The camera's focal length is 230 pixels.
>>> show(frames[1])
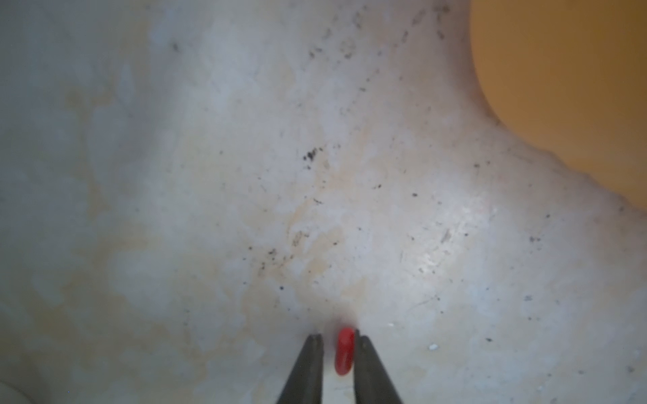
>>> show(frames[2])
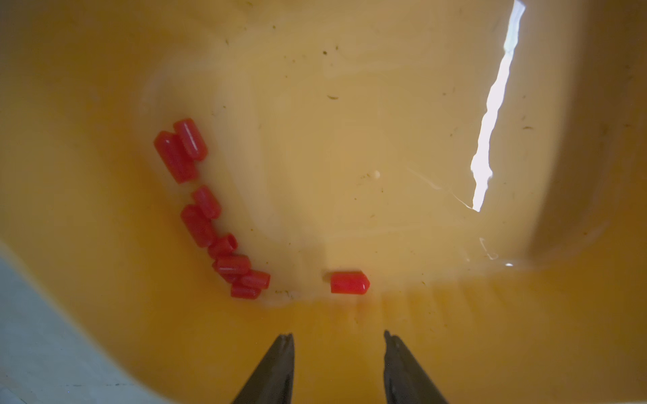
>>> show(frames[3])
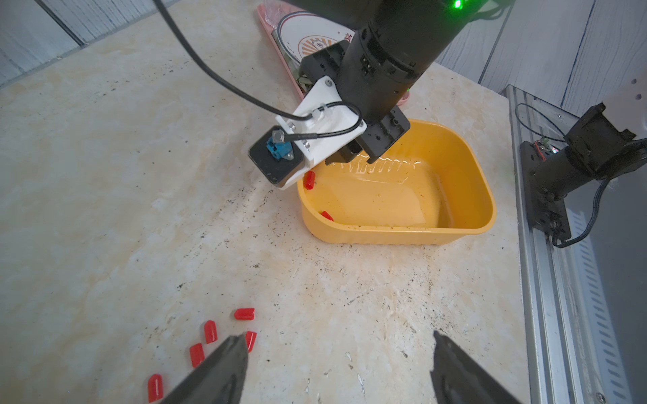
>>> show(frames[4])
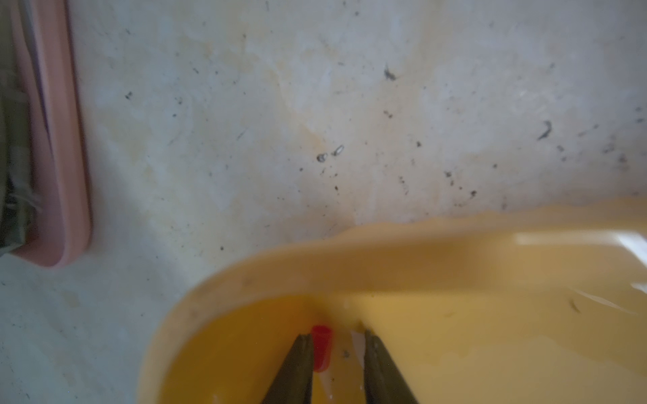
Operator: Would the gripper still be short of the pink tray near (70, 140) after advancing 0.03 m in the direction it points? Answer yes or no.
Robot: Yes.
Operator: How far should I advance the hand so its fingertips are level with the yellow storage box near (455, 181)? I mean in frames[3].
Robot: 0.249 m.
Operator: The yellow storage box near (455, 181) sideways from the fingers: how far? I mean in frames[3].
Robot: Right: 0.180 m.
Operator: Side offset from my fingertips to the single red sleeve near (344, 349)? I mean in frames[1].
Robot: Right: 0.006 m.
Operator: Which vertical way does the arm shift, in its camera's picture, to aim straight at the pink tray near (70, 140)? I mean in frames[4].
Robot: Up.
